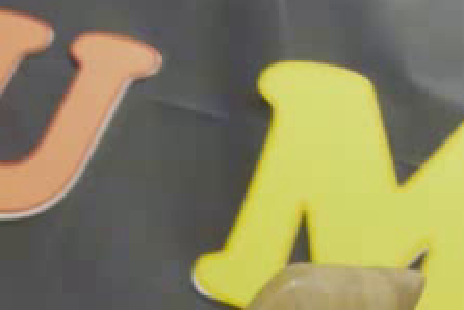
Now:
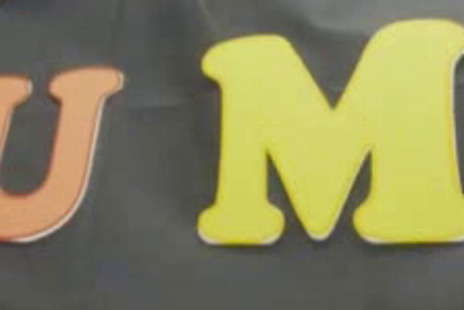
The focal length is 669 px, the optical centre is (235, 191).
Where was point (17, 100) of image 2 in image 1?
[31, 49]
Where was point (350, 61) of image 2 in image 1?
[438, 134]
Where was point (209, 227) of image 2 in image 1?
[206, 275]
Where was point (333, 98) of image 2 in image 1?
[404, 173]
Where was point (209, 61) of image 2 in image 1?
[269, 77]
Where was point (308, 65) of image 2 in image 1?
[387, 122]
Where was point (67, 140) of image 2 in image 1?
[73, 114]
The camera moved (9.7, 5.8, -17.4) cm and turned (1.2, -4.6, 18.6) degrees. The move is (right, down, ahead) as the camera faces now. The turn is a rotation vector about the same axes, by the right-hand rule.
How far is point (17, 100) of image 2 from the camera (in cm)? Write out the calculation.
In image 1: (31, 49)
Lens distortion: too large to triangulate
Depth ≈ 104.4 cm
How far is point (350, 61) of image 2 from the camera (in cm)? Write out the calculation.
In image 1: (438, 134)
Lens distortion: too large to triangulate
Depth ≈ 85.9 cm
